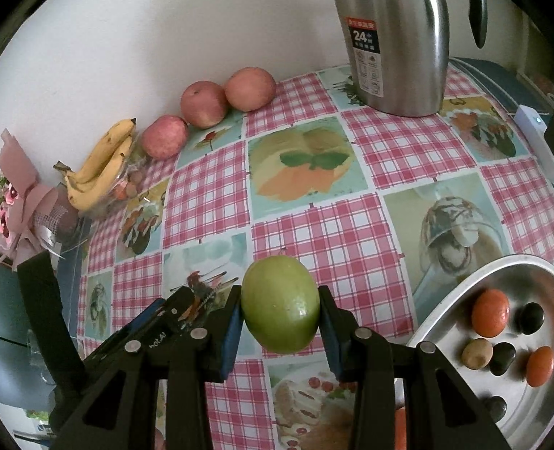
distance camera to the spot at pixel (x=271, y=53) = 27.0 centimetres
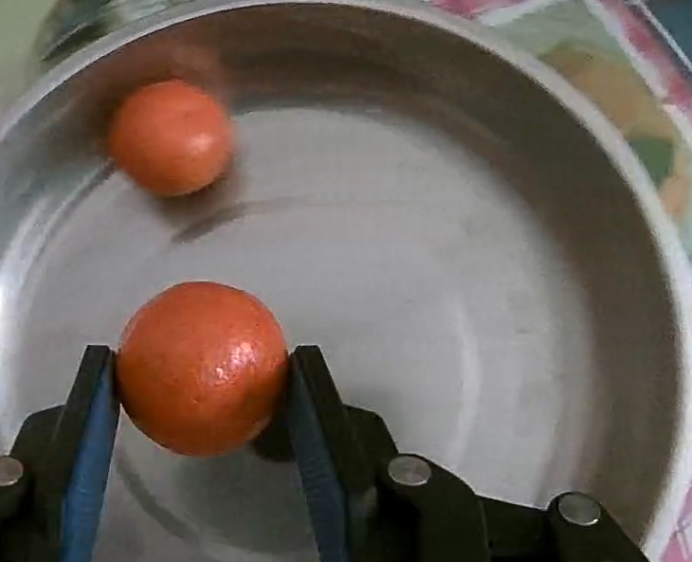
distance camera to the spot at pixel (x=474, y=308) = 17.7 centimetres
